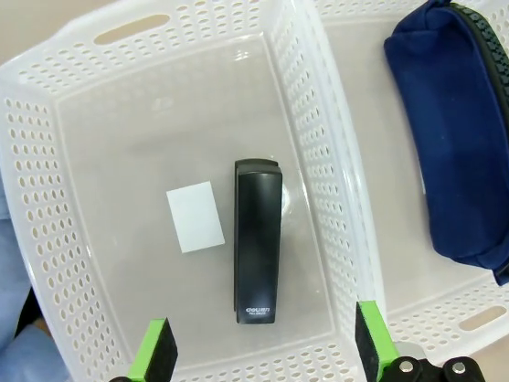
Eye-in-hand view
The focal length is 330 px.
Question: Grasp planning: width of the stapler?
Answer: 0.030 m

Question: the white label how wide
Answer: 0.034 m

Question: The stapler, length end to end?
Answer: 0.115 m

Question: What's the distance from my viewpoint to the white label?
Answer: 0.256 m

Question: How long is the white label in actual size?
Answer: 0.050 m

